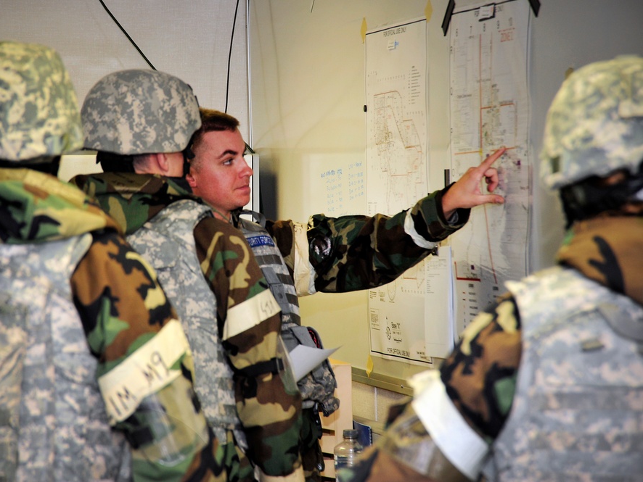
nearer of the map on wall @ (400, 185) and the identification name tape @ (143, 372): the identification name tape
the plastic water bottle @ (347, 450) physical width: 0.07 m
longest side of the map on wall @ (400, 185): 0.92 m
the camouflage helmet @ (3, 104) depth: 1.83 m
